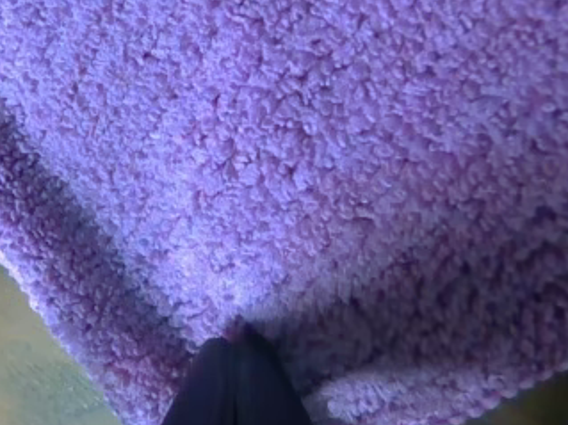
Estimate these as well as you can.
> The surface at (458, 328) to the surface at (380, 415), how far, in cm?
1.9 centimeters
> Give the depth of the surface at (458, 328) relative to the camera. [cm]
8.2 centimeters
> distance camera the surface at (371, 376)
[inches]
3.5 inches
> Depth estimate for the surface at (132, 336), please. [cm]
10.6 centimeters
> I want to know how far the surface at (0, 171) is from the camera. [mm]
107 millimeters
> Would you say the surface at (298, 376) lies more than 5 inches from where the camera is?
nope
